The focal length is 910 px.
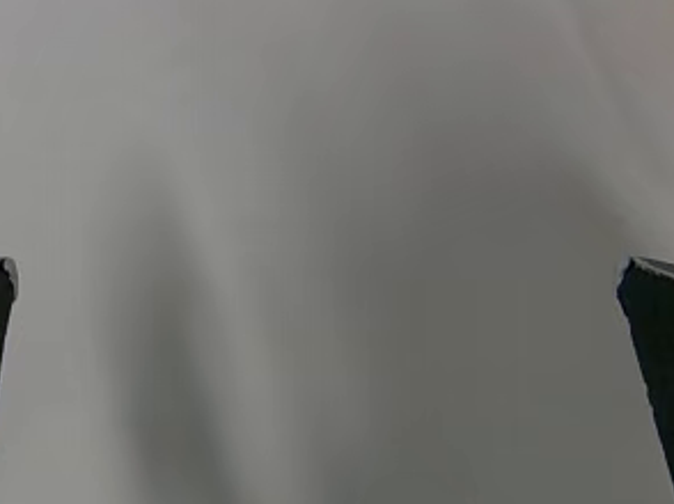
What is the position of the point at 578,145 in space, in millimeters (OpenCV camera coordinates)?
(42, -19, 164)

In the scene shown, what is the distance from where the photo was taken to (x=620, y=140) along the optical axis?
0.534 feet

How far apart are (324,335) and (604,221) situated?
5.1cm

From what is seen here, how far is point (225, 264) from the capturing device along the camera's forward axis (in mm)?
170

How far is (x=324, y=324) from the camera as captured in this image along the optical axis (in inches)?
6.43

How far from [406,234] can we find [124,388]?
5.9 centimetres

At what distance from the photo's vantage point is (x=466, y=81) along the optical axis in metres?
0.172

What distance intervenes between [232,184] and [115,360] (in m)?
0.041

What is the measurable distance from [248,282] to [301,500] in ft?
0.133

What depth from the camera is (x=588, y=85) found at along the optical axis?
167 millimetres

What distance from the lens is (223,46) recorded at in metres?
0.185

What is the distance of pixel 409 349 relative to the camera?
0.158m

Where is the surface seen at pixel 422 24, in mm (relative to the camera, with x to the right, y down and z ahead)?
(16, -44, 177)

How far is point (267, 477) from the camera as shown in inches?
6.17

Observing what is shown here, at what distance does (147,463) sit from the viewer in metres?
0.161

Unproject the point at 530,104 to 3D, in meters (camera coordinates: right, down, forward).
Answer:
(0.034, -0.027, 0.168)

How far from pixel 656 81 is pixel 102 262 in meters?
0.108
